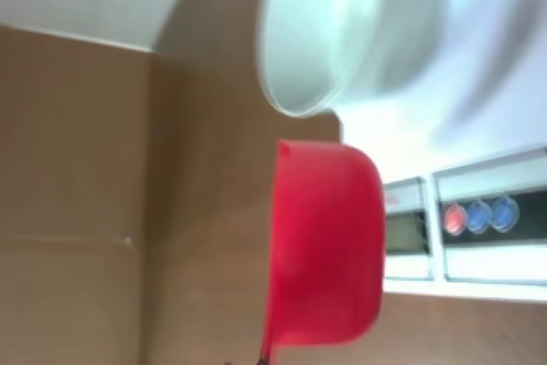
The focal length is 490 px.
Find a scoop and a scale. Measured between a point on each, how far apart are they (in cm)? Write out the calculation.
Scoop: at (328, 236), depth ≈ 11.1 cm
Scale: at (475, 138), depth ≈ 22.7 cm
Offset across the image ≈ 9.1 cm
Depth offset = 22.7 - 11.1 = 11.6 cm
Total distance = √(offset across the image² + depth offset²) = √(9.1² + 11.6²) = 14.7 cm
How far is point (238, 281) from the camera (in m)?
0.534
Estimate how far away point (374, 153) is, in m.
0.293
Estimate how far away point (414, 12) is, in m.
0.211
